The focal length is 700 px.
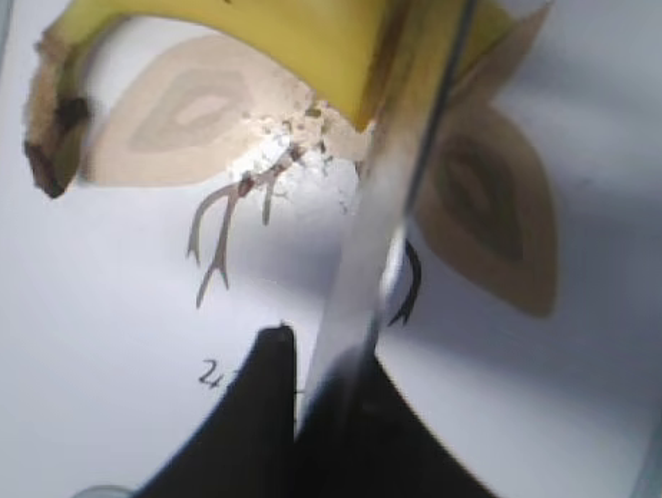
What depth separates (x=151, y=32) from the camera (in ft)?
0.641

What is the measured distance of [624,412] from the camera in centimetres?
20.9

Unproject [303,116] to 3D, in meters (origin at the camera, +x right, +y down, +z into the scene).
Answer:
(-0.008, -0.037, 0.197)

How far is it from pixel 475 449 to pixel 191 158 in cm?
11.9

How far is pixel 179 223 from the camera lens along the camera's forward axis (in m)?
0.208

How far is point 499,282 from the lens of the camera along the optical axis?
0.667 feet

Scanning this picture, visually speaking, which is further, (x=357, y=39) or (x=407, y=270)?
(x=407, y=270)

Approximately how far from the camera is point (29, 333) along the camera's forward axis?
22.1 centimetres

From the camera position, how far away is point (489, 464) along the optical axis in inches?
8.48

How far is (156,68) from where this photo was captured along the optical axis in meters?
0.198

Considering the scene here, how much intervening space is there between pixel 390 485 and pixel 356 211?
0.409 feet

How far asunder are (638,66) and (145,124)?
0.137 meters

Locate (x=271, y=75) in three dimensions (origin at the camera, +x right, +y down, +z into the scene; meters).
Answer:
(-0.017, -0.049, 0.195)

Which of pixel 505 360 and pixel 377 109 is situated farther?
pixel 505 360

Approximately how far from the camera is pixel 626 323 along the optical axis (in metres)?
0.203

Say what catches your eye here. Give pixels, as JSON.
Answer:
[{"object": "blade", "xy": [409, 115]}]

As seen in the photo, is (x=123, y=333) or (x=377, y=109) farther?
(x=123, y=333)

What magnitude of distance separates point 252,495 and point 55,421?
17.5cm
